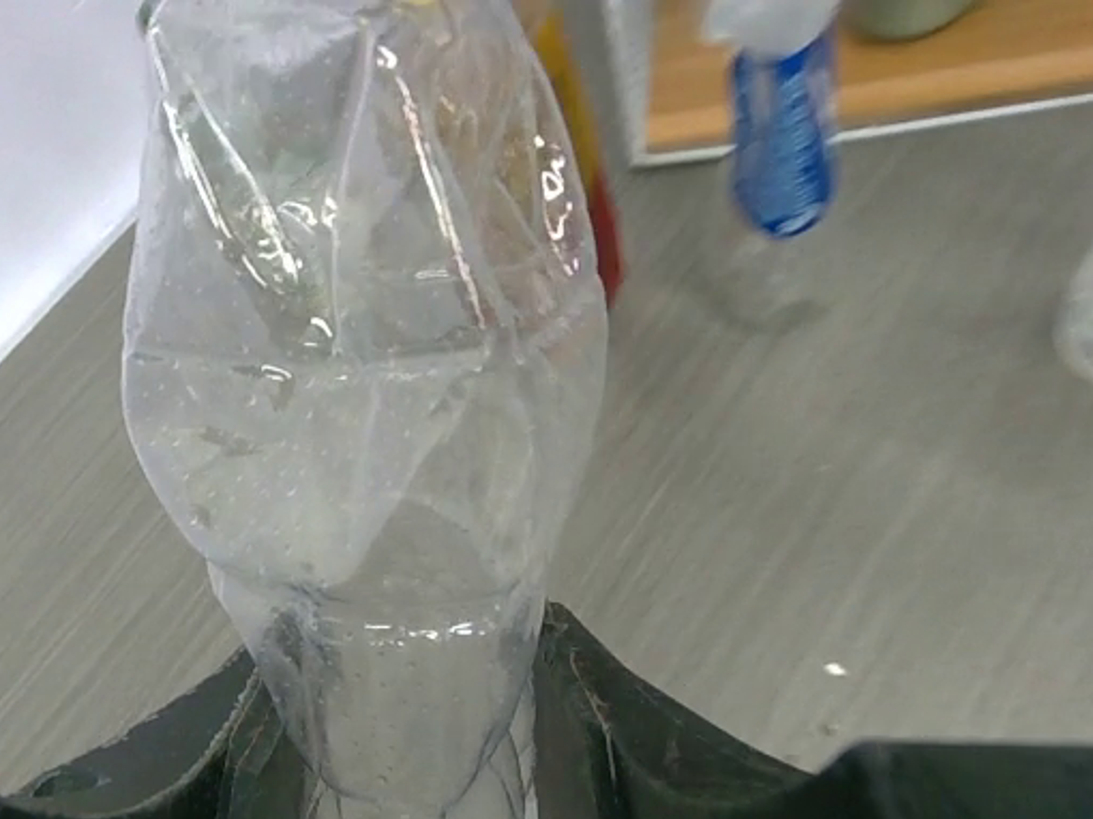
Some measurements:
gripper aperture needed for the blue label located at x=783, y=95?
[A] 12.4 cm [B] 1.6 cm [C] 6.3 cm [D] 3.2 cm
[D]
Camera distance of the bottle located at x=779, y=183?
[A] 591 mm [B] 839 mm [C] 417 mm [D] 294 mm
[D]
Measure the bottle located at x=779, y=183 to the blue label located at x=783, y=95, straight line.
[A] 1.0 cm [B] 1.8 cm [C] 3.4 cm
[C]
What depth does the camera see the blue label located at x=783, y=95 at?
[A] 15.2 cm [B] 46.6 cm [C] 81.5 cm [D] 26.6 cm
[D]
